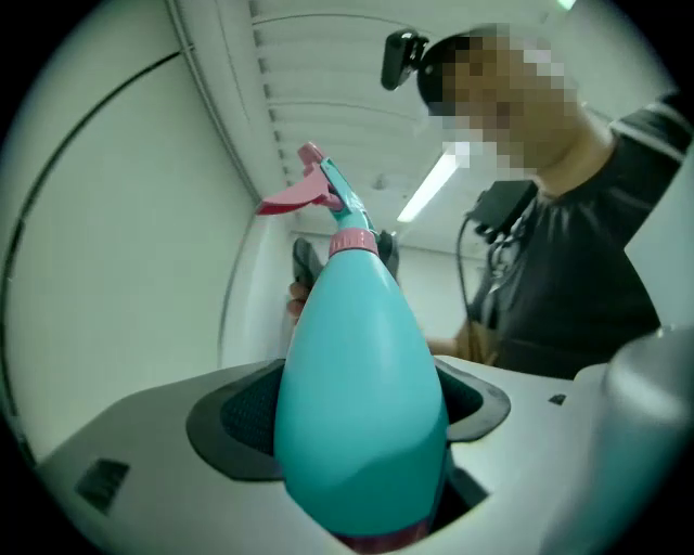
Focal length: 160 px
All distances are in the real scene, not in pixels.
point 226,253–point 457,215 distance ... 3.24 m
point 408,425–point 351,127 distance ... 1.94 m
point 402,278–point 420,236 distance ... 0.90 m
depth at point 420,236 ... 3.06 m
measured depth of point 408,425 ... 0.06 m
